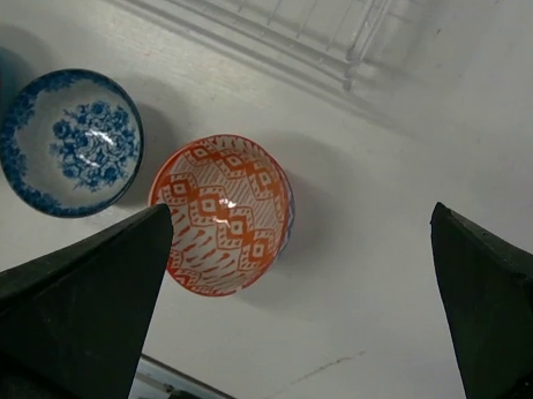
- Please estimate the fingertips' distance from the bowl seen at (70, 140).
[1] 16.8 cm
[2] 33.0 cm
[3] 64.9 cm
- [2]
